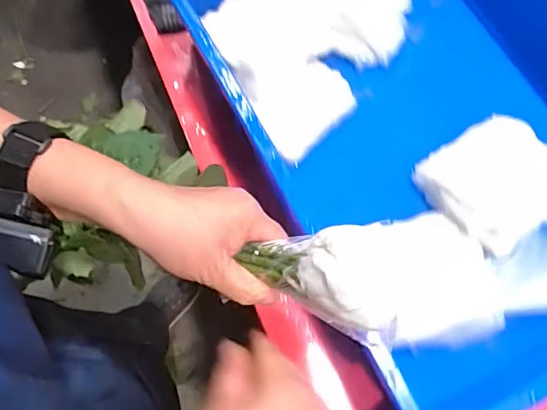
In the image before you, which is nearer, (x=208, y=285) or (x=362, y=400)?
(x=208, y=285)

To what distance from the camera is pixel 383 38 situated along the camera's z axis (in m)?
0.655

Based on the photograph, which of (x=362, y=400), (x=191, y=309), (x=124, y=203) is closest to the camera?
(x=124, y=203)

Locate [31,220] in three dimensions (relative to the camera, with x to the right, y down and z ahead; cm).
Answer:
(-15.4, 1.0, 31.9)

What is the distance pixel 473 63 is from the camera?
696 millimetres

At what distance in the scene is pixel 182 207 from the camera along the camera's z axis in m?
0.331

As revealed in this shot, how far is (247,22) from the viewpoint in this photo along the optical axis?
0.618m

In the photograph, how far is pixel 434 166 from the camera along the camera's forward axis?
0.581 meters

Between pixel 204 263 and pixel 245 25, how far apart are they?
385 mm

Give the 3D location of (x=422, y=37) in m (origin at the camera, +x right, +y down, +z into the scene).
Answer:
(0.203, -0.228, 0.684)

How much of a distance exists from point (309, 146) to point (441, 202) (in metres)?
0.166

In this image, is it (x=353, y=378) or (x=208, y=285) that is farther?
(x=353, y=378)

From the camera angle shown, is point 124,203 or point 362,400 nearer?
point 124,203

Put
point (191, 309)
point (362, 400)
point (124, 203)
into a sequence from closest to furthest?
point (124, 203) → point (362, 400) → point (191, 309)

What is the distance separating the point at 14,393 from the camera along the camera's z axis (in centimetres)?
20.6

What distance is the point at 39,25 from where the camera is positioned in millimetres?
1673

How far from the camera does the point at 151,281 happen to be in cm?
136.8

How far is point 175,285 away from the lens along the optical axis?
1286 mm

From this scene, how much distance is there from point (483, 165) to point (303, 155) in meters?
0.202

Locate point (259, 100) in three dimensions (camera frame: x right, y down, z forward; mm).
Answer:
(-15, -119, 577)

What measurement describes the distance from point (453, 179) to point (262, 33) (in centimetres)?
28.9

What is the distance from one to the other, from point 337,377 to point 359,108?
1.070 ft

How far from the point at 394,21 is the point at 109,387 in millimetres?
559
